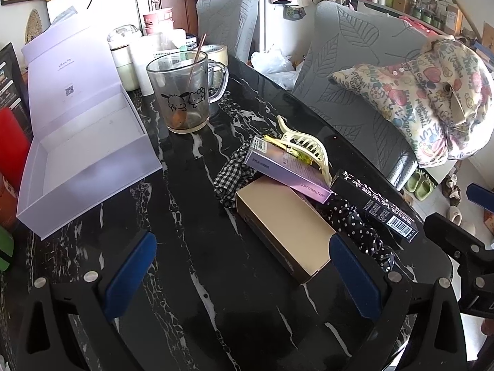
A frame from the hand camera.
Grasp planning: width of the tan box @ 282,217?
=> 0.053m.
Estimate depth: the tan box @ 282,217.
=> 0.170m.
